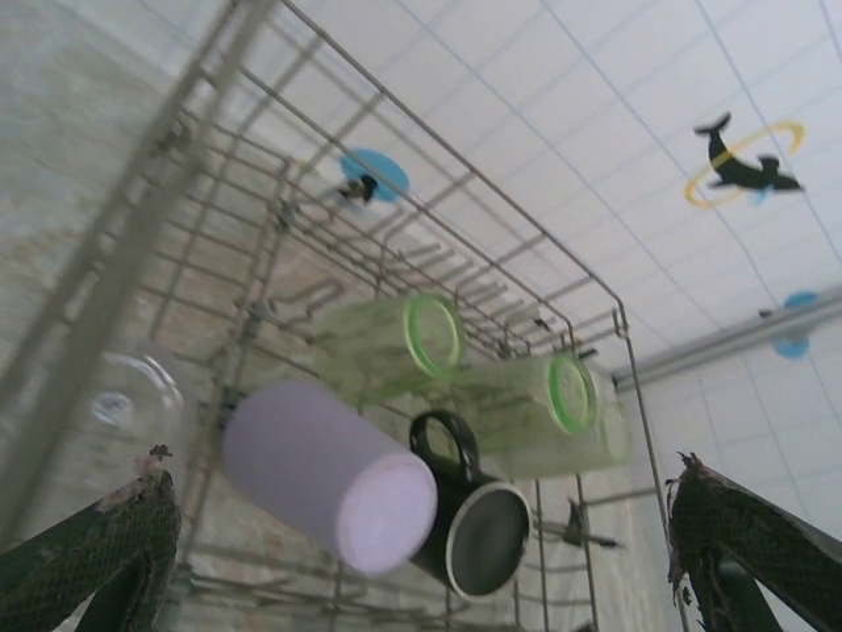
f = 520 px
<question>If this picture were rotated 180 degrees, would the lavender tumbler end up to the right or left of the black mug?</question>
<answer>right</answer>
<question>To increase the gap between the black mug and the lavender tumbler by moving only the black mug, do I sweep it left or right in the image?</question>
<answer>right</answer>
<question>A curtain is raised over the photo from its bottom edge. Which of the black mug or the lavender tumbler gets covered first?</question>
<answer>the black mug</answer>
<question>If someone blew on the rack @ x=220, y=242 from the side facing the middle of the photo, which way would it drift in the image, left or right?</question>
<answer>left</answer>
